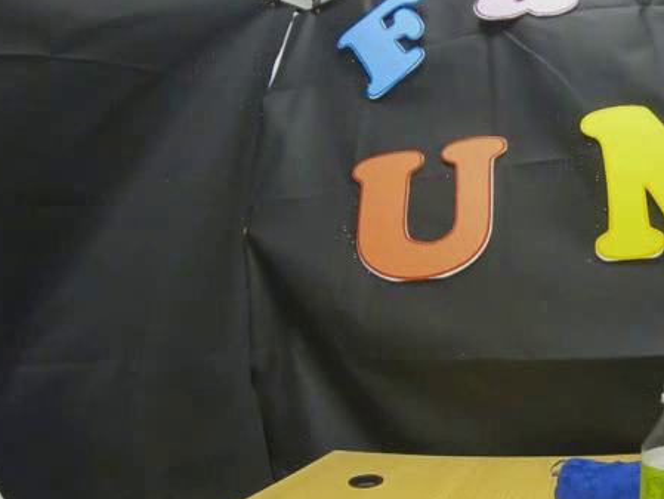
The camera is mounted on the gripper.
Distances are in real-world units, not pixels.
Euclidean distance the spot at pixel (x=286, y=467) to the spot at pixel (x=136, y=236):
23.2 in
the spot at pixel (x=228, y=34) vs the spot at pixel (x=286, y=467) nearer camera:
the spot at pixel (x=286, y=467)
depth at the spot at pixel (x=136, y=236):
34.1 in
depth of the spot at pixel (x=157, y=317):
33.2 in
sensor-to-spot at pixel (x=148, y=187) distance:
35.8 in
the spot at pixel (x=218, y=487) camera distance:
30.8 in
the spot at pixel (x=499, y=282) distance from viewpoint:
27.6 in
